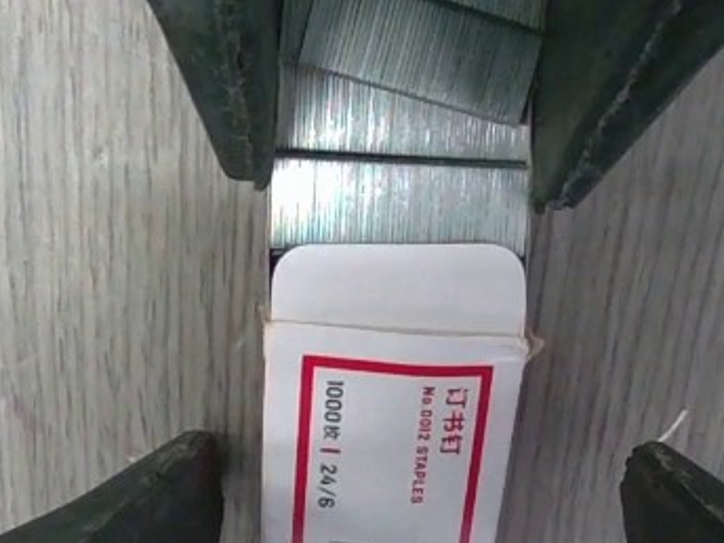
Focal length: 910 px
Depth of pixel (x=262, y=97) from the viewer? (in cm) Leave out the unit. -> 10.1
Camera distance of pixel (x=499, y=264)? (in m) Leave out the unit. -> 0.122
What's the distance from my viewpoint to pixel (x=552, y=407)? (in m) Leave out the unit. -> 0.150
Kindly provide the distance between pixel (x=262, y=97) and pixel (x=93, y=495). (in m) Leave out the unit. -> 0.053
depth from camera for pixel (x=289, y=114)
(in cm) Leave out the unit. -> 11.9
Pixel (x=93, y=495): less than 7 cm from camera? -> nope
